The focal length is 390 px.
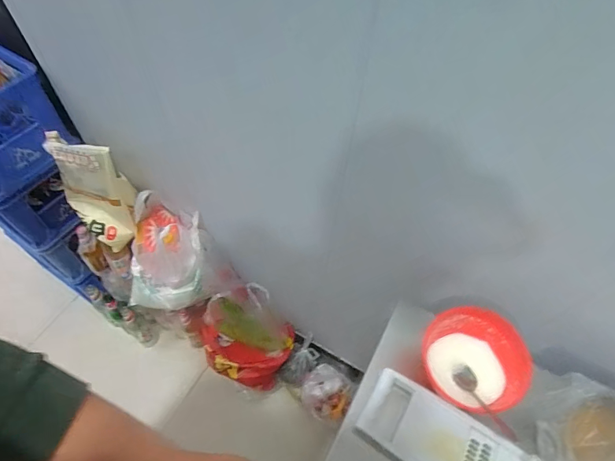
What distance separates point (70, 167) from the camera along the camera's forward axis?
0.85 metres

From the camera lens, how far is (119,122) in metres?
0.96

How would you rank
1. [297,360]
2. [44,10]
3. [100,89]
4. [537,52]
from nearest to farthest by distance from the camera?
[537,52] → [44,10] → [100,89] → [297,360]

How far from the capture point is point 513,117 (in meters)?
0.64

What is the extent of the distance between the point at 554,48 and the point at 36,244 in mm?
1291

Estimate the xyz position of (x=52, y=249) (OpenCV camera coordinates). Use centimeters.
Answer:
(-76.0, 5.8, 113.2)

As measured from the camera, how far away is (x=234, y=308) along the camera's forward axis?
3.870 feet

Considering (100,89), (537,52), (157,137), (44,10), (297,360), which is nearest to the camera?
(537,52)

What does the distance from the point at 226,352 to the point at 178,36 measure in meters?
0.93

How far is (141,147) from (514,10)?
915mm

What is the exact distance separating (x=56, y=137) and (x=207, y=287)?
0.54 m

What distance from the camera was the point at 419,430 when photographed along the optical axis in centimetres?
56.3

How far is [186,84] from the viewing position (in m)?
0.75

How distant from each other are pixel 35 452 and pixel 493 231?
806 mm

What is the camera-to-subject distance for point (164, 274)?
3.424 feet

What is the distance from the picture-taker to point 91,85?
2.778ft

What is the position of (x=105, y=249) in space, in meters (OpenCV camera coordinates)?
(-0.571, 0.055, 1.077)

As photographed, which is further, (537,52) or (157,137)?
(157,137)

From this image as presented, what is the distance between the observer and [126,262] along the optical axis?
1.11 meters

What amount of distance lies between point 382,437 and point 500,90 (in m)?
0.55

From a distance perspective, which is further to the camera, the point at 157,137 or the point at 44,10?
the point at 157,137

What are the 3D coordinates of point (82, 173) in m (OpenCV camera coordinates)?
(-0.509, -0.128, 0.860)

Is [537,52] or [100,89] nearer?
[537,52]
